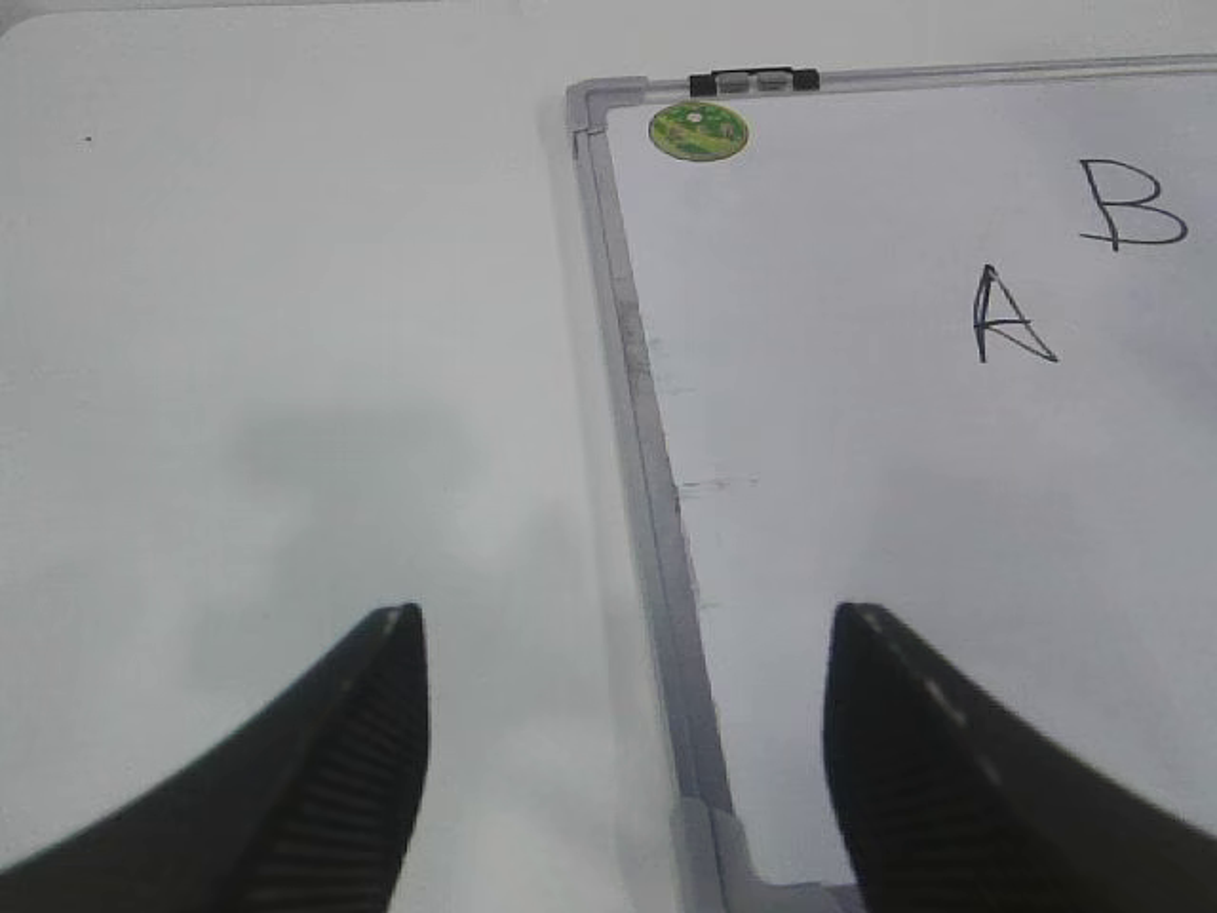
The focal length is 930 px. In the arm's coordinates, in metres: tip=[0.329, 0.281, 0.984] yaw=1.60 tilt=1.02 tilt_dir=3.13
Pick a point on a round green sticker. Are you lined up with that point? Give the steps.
Round green sticker: at (695, 132)
Spot straight below the gripper: below the image
Gap right in the image ≈ 0.054 m
Gap up in the image ≈ 0.388 m
Image right, in the arm's axes = (cos(yaw), sin(yaw)) = (cos(1.60), sin(1.60)) = (-0.029, 1.000)
Image up, in the arm's axes = (-sin(yaw), cos(yaw)) = (-1.000, -0.029)
Move = gap right × image right + gap up × image up = 0.054 × (-0.029, 1.000) + 0.388 × (-1.000, -0.029) = (-0.390, 0.043) m
New position = tip + move = (0.329, 0.281) + (-0.390, 0.043) = (-0.061, 0.324) m
Distance to move = √((-0.390)² + 0.043²) = 0.392 m
Lined up (within 0.02 m)? 0.392 ≥ 0.02, so no
